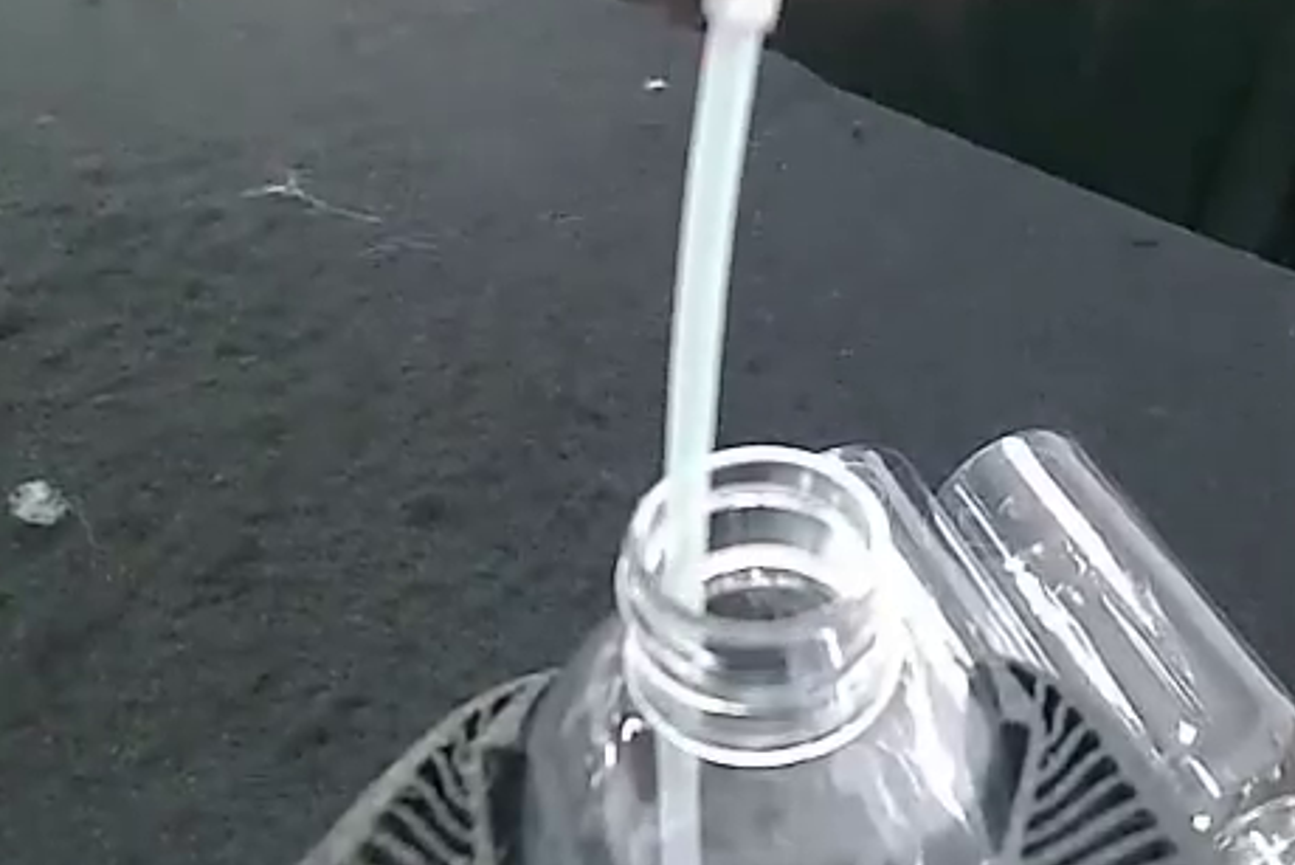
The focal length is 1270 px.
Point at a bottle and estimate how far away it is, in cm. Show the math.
Position in the image: (826, 725)
Edges: (536, 808), (983, 808)
Apparent span = 983 - 536 = 447 px
Actual span: about 3.9 cm
Distance = focal length * actual span / apparent span = 1270 * 3.9 / 447 = 11.1 cm
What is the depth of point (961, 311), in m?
0.367
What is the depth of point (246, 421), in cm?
31.3
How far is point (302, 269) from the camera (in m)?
0.364
